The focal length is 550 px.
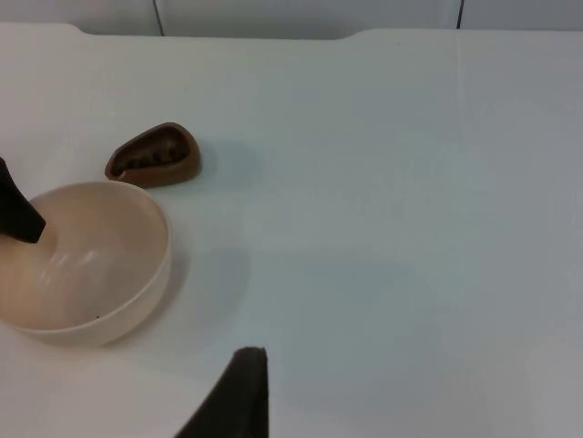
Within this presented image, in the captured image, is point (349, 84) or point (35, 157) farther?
point (349, 84)

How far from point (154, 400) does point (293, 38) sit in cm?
53.1

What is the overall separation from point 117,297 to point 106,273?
0.031 meters

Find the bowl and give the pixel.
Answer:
(108, 314)

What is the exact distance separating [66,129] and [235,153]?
0.201m

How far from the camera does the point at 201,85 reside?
66.8 centimetres

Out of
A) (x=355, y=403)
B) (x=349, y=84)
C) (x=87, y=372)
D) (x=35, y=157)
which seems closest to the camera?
(x=355, y=403)

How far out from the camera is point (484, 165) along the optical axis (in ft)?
1.793

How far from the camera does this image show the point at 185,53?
0.716m

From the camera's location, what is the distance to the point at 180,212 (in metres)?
0.534

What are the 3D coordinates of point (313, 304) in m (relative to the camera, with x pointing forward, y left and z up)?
(0.455, -0.019, -0.057)

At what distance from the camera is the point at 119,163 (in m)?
0.552

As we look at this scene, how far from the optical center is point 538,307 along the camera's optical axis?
0.440 m

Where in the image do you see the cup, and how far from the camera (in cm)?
(157, 156), 56.2 cm

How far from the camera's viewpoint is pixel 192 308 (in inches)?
18.14

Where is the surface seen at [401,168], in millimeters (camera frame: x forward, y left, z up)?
(552, -110, 66)

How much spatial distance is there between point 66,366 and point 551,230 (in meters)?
0.418

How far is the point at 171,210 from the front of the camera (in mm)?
536

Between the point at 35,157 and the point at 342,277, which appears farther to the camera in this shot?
the point at 35,157
